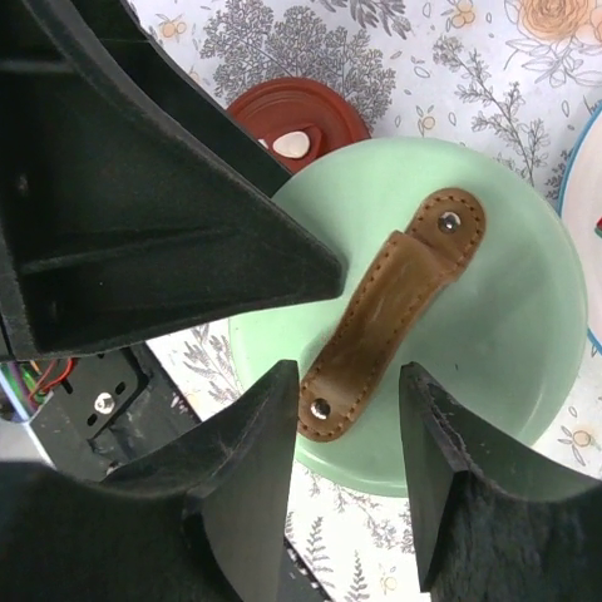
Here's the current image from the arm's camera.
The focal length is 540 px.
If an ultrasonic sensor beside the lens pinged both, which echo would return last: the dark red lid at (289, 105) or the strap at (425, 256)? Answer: the dark red lid
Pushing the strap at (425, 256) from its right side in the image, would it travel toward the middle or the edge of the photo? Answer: the middle
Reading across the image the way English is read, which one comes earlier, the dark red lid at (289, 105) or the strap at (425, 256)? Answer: the dark red lid
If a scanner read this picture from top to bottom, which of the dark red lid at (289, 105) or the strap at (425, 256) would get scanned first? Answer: the dark red lid
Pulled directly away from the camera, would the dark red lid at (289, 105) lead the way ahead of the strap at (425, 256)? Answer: yes
